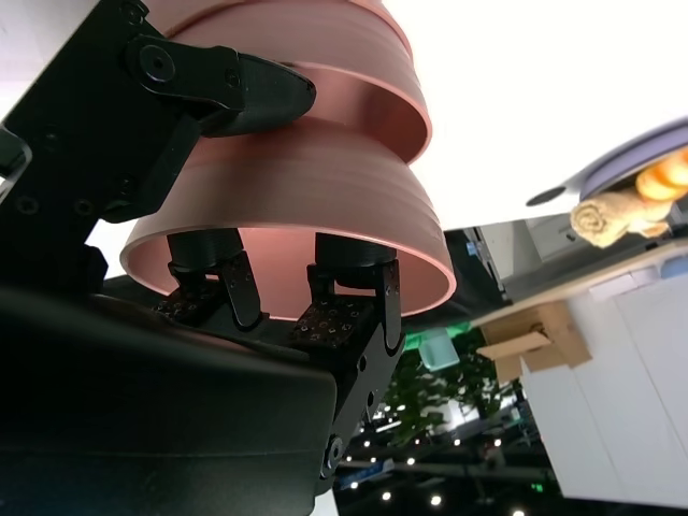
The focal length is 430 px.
Q: Depth-wise, which is further back, point (x=513, y=415) or point (x=440, y=216)?
A: Point (x=513, y=415).
Q: what is distance of point (x=227, y=124) to the camera
No need to be exact.
A: 0.1 m.
Q: How much farther from the camera is point (x=381, y=439) than point (x=536, y=348)? No need to be exact.
A: 2.2 m.
Q: If you measured straight from point (x=513, y=415) to point (x=628, y=420) with a ruler, what would you get? No need to be exact.
A: 2.4 m.
